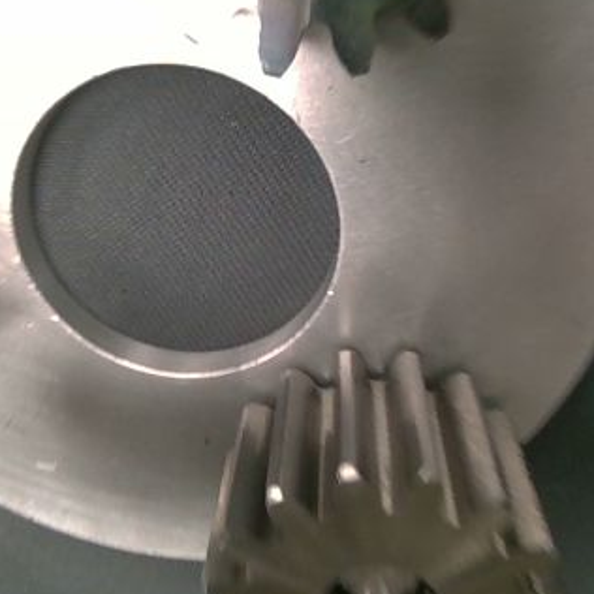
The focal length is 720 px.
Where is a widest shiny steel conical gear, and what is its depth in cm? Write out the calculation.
Pixel: (384, 538)
Endpoints: (216, 507), (557, 551)
Apparent size = sqrt((557 - 216)**2 + (551 - 507)**2) = 344 px
Real size ~ 4.7 cm
Distance from the camera = focal length * real size / apparent size = 720 * 4.7 / 344 = 9.8 cm
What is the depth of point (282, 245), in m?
0.117
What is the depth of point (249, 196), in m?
0.114
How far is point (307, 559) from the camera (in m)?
0.098
